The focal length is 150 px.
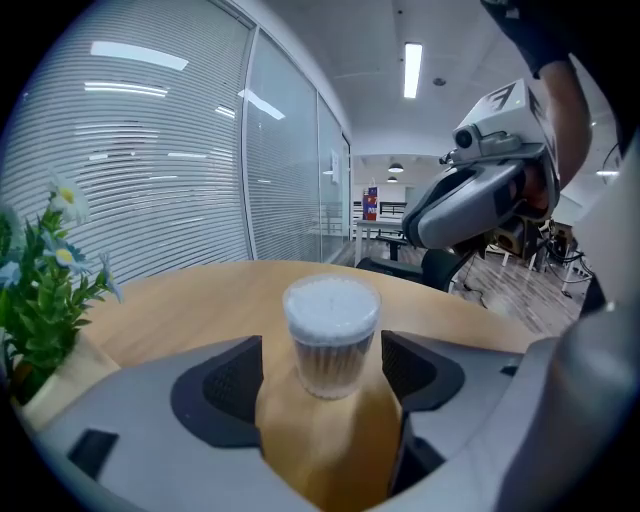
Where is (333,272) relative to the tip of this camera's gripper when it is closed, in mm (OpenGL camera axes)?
(14, 21, -205)

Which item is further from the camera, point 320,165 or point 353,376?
point 320,165

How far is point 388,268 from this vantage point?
0.619 m

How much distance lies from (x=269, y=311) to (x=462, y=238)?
0.221 m

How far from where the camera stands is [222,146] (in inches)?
23.31

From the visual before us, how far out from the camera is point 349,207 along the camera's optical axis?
135.16 inches

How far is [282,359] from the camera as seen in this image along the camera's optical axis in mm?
126

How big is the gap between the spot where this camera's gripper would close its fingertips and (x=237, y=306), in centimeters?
16.8

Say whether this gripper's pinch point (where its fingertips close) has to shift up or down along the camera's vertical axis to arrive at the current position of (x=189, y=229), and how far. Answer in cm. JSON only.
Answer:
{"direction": "up", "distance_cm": 17.8}

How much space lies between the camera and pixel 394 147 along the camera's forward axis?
2.770m

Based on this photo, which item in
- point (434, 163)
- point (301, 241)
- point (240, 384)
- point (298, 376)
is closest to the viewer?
point (240, 384)

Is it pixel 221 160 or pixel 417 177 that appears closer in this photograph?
pixel 221 160

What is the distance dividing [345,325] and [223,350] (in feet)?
0.201

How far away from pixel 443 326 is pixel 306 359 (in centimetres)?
17.4

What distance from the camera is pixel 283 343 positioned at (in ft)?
0.475

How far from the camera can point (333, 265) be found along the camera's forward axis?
350 mm

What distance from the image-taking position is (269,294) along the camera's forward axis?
0.775ft

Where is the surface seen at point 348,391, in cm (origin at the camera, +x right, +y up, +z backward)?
(1.9, -10.1, -9.0)

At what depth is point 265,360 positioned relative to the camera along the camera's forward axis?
0.124 meters

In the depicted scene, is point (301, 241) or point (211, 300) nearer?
point (211, 300)

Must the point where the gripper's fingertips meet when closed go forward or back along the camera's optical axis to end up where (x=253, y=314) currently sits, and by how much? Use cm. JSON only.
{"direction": "forward", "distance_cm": 7.9}

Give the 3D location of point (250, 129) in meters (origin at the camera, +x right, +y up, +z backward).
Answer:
(-0.443, 0.785, -0.703)

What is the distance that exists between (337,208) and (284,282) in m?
2.432

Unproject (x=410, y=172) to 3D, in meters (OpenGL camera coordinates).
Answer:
(2.573, 2.501, -3.712)

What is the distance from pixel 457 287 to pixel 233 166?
8.300ft

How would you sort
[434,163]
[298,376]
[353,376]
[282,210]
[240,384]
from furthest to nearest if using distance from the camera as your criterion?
[434,163] > [282,210] > [298,376] > [353,376] > [240,384]

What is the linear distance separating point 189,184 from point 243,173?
320 millimetres
